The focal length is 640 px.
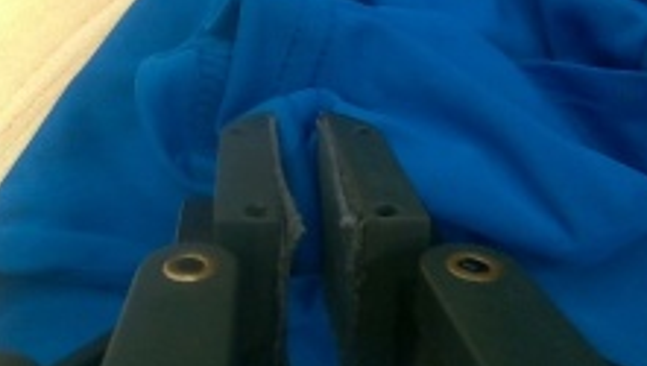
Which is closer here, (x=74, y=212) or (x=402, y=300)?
(x=402, y=300)

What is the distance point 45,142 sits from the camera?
13.4cm

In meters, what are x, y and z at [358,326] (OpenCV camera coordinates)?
(0.004, 0.017, 0.081)

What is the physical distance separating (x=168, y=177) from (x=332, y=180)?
5.4 centimetres

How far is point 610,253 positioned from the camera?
0.519ft

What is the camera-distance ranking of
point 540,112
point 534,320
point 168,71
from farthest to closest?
point 540,112 > point 168,71 > point 534,320

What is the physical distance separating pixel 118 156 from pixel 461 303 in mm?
90

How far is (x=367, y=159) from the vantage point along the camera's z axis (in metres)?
0.092

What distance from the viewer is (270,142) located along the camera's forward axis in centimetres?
9.9

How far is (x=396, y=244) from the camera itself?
0.257ft

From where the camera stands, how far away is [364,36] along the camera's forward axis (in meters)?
0.131

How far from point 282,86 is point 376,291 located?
6.0 centimetres

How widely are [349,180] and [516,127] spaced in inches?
2.74

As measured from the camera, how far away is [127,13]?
160mm

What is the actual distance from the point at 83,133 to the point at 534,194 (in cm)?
9.9

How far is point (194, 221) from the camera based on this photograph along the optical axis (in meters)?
0.087

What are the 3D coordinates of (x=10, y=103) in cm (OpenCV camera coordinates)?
(-8.2, -2.0, 15.7)

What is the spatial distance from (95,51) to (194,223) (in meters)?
0.089

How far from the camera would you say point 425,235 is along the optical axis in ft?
0.258

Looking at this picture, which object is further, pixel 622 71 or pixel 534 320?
pixel 622 71

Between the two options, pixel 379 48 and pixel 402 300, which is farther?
pixel 379 48

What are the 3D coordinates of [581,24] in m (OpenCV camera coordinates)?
(0.071, -0.044, 0.184)

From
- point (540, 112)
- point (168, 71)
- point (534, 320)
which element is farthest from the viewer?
point (540, 112)
